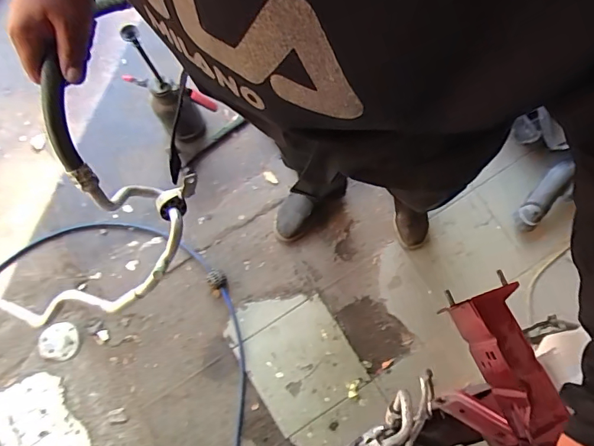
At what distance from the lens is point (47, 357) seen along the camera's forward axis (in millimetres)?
1455

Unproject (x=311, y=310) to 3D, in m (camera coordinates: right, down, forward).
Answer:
(0.047, 0.266, 1.423)

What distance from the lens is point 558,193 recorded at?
1336 mm

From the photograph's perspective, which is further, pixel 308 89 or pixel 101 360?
pixel 101 360

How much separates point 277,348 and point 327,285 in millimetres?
240

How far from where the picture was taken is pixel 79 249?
150.7 centimetres

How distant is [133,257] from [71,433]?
525 mm

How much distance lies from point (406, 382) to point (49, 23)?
123.3 cm

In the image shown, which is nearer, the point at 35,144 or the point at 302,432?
the point at 302,432

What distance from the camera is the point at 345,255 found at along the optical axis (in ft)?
4.781

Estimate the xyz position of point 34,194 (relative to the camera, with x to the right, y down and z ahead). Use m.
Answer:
(-0.828, -0.089, 1.550)

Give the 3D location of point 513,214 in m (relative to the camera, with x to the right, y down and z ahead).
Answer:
(0.675, -0.027, 1.403)

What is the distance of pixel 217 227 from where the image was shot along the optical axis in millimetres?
1487

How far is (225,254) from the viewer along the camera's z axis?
4.807 ft

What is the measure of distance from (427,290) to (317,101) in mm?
1238

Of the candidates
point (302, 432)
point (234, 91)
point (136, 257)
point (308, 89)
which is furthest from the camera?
point (136, 257)

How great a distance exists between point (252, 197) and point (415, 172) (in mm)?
896

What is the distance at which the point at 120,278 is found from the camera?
1.471 meters

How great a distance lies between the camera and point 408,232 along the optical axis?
4.564 feet

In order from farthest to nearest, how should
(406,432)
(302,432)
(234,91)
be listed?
(302,432) > (406,432) > (234,91)

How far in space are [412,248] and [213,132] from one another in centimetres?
73.6

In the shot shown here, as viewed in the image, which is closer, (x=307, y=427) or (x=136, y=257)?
(x=307, y=427)

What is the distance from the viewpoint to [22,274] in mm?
1473
